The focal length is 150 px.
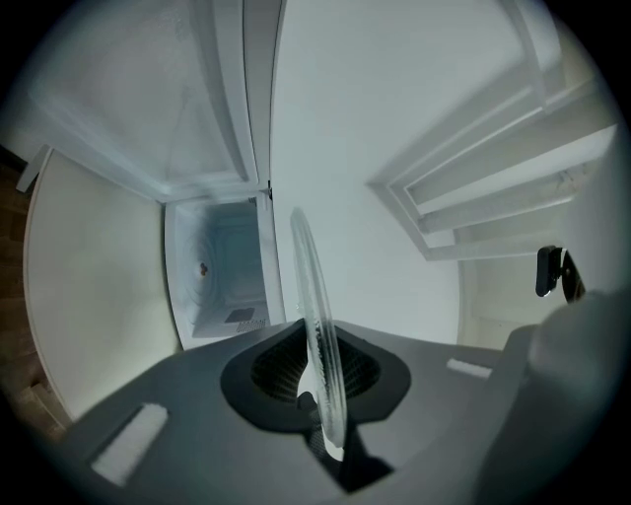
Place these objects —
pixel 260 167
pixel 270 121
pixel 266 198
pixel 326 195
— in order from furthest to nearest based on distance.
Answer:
pixel 326 195 > pixel 266 198 > pixel 260 167 > pixel 270 121

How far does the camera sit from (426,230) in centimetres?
89.6

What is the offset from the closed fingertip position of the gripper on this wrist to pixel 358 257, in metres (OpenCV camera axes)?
(0.217, -0.016, 0.642)

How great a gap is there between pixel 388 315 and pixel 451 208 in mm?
745

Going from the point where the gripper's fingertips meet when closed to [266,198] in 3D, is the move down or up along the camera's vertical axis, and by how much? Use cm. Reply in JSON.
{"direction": "up", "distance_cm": 16.0}

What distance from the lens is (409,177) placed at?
779 mm

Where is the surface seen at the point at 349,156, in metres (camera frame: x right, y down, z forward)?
(0.146, -0.397, 0.557)

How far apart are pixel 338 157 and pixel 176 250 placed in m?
0.627

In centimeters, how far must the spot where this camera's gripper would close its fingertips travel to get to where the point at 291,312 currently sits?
19.2

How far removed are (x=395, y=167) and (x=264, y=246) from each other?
2.564 feet

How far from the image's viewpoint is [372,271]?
76.9cm

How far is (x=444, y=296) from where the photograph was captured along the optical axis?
96.7 cm

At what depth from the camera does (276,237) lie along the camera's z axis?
288 mm

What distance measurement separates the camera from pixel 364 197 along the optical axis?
80.2 centimetres

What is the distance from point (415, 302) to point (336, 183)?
2.952 ft

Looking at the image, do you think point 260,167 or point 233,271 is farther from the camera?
point 233,271

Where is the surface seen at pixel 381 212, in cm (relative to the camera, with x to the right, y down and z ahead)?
(39.4, -22.7, 82.8)

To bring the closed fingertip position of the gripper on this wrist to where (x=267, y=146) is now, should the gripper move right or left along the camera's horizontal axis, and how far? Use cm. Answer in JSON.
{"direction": "left", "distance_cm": 6.9}

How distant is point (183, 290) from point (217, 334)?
119 mm

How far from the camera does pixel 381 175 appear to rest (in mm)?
742

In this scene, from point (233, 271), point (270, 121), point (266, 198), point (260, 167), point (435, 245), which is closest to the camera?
point (270, 121)

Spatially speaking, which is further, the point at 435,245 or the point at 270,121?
the point at 435,245

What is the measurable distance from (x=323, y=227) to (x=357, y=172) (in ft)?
1.107

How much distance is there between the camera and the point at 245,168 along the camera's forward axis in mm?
209

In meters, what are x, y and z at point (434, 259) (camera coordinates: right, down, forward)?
(0.820, 0.063, 0.862)

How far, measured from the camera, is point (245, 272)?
51.0 cm

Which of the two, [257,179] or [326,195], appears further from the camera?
[326,195]
